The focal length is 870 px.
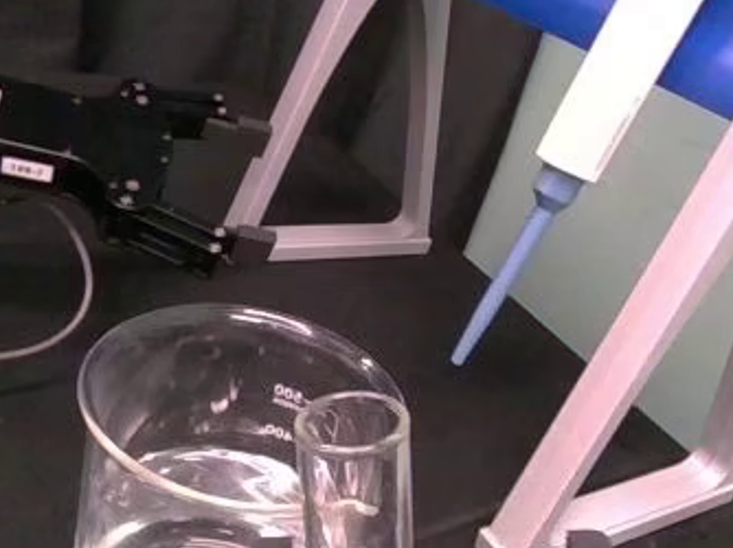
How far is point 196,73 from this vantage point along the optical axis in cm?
88.3

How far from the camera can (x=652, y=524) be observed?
1.425ft

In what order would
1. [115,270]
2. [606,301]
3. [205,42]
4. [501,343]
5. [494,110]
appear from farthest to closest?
[494,110] → [606,301] → [205,42] → [501,343] → [115,270]

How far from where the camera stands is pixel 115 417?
0.855 feet

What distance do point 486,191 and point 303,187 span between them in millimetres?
431

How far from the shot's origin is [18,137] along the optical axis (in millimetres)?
369

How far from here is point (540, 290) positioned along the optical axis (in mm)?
1032

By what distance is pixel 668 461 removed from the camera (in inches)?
19.66

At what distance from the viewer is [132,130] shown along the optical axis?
1.322 ft

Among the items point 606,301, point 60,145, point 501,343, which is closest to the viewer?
point 60,145

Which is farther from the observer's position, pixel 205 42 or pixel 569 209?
pixel 569 209

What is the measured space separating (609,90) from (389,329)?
252 millimetres

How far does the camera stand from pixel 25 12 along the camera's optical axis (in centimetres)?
76.8

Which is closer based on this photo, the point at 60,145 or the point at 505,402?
the point at 60,145

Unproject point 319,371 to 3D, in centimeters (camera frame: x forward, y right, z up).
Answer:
(29.1, -1.6, -3.3)

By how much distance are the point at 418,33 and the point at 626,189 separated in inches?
16.83

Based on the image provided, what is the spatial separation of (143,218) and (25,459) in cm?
11.7

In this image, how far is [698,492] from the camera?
1.486ft

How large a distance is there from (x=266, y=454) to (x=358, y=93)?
0.741 m

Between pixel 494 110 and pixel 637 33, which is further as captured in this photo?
pixel 494 110

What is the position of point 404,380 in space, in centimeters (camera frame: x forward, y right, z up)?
(51.1, 2.3, -6.3)

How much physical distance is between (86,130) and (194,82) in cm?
51.5

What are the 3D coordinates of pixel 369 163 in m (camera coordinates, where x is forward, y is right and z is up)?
(1.045, 0.004, 0.133)
